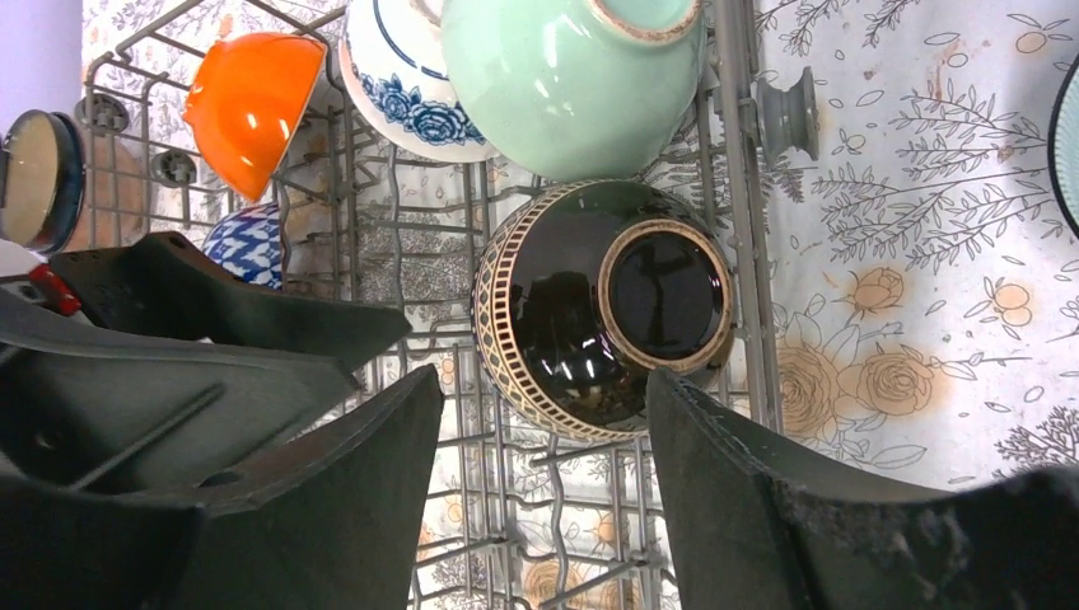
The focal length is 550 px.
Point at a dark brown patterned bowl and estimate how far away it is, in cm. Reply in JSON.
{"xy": [605, 295], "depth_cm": 18.6}
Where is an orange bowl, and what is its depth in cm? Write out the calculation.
Position in the image: (248, 95)
Edges: (215, 172), (276, 33)
Size in pixels = sqrt((276 - 215)^2 + (172 - 33)^2) = 152 px
Actual size: about 9.4 cm
Depth = focal length * actual size / size in pixels = 550 * 9.4 / 152 = 34.0 cm
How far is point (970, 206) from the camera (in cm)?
21.5
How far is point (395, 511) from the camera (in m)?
0.10
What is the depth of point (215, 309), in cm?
23.5
